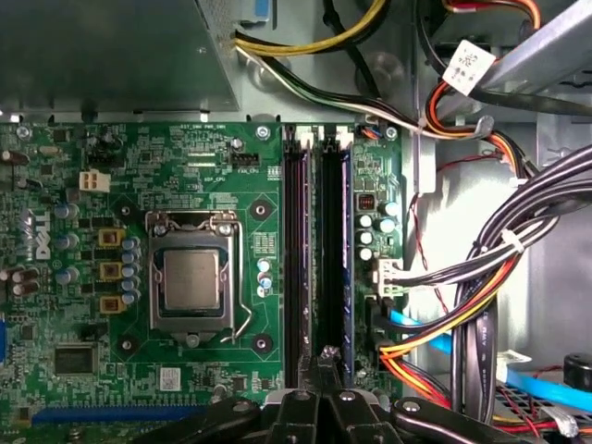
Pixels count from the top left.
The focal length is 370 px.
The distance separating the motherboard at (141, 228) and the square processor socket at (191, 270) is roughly 38 millimetres.
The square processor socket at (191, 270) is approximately 30 millimetres in width.
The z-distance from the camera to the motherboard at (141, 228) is 204 millimetres.
